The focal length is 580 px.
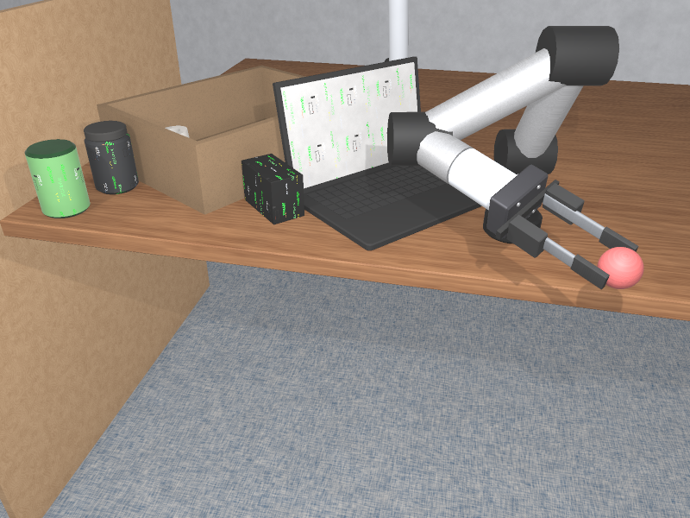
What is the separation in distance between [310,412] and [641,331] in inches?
50.87

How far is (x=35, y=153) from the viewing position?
89.0 cm

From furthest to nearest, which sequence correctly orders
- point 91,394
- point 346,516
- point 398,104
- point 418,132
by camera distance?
point 91,394 > point 346,516 > point 398,104 > point 418,132

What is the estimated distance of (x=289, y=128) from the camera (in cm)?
95.5

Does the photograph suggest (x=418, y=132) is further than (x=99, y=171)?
No

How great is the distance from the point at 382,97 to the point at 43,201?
1.961 feet

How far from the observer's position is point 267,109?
1.34m

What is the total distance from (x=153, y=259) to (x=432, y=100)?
104.6cm

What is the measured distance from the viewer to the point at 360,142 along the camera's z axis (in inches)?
41.32

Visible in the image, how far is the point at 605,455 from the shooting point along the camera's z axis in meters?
1.70

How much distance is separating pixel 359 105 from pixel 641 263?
0.59 metres

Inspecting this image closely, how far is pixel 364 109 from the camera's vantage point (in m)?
1.04

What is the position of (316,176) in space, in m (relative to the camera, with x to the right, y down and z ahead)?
(-0.049, -0.143, 1.010)

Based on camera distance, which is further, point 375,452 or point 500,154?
point 375,452

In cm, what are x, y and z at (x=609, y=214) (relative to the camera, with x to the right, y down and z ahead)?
(44.1, -7.4, 97.1)

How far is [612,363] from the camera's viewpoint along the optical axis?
2.03 meters

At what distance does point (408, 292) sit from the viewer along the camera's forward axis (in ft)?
7.85
